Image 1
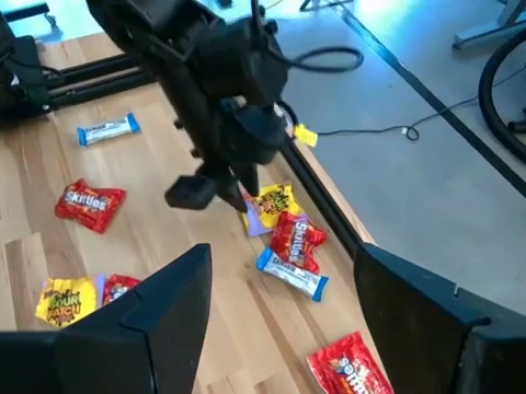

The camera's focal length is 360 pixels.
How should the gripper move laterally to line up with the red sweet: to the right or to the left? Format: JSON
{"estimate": "left"}
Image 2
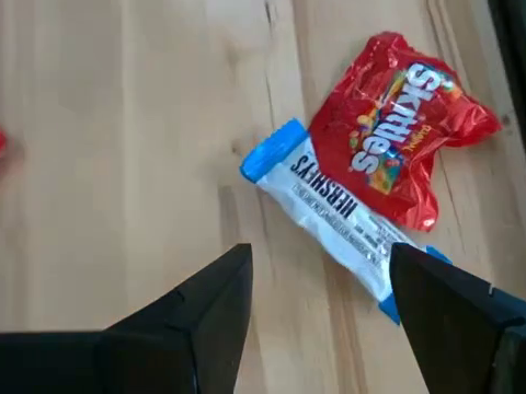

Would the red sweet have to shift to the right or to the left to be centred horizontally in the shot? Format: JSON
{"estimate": "left"}
